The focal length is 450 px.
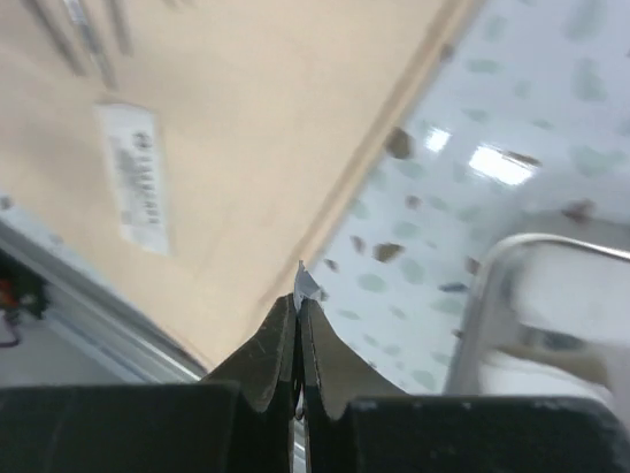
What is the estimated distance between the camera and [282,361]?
0.297 feet

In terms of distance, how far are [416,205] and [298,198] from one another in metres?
0.077

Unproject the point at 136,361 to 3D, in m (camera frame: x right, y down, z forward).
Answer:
(-0.202, 0.141, 0.497)

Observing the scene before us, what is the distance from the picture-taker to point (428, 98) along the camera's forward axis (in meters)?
0.237

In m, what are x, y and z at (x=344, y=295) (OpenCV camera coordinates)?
(0.020, 0.042, 0.320)

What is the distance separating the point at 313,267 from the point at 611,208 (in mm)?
178

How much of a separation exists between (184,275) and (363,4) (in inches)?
10.12

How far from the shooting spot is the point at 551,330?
24.3 centimetres

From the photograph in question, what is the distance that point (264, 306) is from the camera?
1.167 feet

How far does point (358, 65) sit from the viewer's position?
0.794 feet

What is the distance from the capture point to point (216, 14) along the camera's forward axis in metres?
0.267

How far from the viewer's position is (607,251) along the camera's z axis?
0.216m

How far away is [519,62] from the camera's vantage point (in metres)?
0.212

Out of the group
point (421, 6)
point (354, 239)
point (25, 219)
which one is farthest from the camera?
point (25, 219)

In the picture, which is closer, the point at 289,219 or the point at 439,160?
the point at 439,160

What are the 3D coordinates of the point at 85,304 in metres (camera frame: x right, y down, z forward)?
(-0.256, 0.076, 0.493)

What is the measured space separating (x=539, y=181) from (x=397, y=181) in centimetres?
7.4

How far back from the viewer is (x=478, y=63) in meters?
0.220

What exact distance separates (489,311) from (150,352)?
1.171 feet

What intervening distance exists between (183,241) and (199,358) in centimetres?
12.9

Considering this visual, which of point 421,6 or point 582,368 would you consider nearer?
point 421,6

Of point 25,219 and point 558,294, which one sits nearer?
point 558,294

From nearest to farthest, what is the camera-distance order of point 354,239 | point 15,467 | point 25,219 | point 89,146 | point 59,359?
1. point 15,467
2. point 354,239
3. point 89,146
4. point 25,219
5. point 59,359
